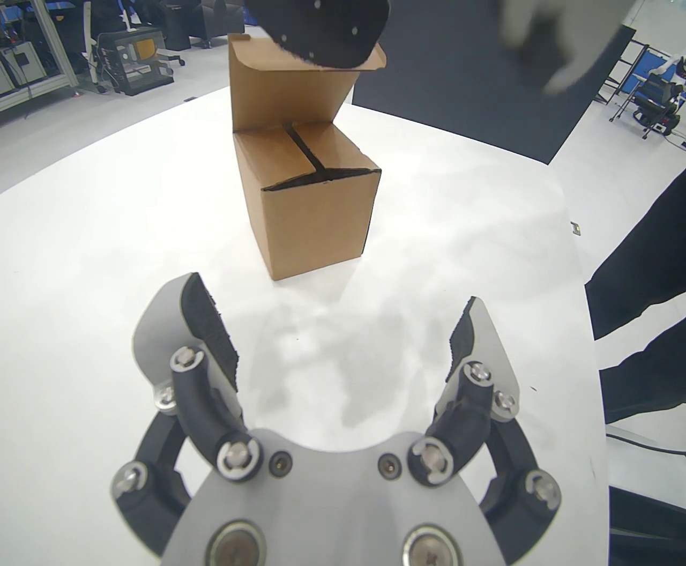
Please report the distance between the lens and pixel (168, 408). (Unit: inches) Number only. 3.0
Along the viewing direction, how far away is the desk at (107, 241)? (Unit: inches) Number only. 8.7
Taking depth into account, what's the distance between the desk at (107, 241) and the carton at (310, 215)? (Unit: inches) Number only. 7.6
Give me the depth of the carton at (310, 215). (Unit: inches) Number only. 6.7
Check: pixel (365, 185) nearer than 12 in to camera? Yes
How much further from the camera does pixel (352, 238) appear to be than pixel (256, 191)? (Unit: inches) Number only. 2.0
